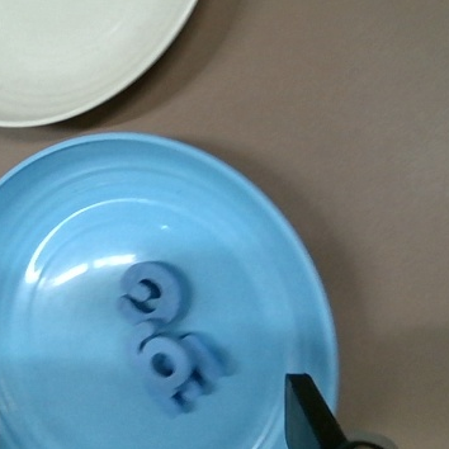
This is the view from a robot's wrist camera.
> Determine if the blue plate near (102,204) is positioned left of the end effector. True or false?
True.
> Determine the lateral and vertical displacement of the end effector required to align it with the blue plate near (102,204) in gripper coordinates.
2.4 centimetres left and 4.9 centimetres up.
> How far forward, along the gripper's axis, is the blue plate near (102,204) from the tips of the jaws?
Approx. 8.8 centimetres.
